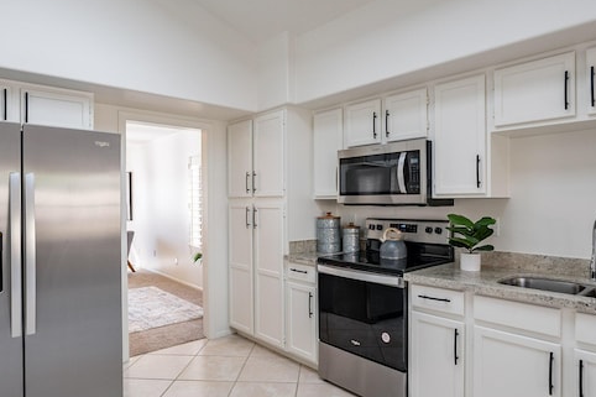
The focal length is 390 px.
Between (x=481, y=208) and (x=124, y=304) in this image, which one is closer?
(x=481, y=208)

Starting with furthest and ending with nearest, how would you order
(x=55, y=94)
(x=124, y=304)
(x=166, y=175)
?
(x=166, y=175) → (x=124, y=304) → (x=55, y=94)

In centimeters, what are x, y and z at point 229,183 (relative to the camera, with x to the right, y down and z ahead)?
(-68, -14, 396)

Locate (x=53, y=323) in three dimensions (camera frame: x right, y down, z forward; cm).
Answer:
(-142, 73, 229)

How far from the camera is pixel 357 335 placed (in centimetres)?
266

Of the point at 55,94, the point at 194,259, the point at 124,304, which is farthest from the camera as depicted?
the point at 194,259

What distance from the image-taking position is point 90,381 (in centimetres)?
242

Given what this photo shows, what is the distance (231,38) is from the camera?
3.33 metres

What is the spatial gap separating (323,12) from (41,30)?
1.83 meters

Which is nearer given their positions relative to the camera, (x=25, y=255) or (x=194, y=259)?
(x=25, y=255)

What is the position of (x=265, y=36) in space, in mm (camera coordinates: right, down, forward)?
(-272, -1354, 3369)

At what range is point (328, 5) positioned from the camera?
2.87m

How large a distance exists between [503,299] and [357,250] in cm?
143

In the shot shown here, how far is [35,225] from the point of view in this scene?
2.23 meters

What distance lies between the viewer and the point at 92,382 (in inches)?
95.4

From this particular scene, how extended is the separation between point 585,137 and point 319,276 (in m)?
1.93

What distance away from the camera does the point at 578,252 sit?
2.28 m

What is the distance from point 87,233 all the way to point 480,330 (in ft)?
7.72

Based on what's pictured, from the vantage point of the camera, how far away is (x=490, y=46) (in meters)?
2.15

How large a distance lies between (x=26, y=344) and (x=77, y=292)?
359mm

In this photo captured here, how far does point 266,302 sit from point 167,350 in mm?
1042

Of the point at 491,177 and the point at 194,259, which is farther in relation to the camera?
the point at 194,259

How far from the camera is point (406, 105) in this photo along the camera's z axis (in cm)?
279
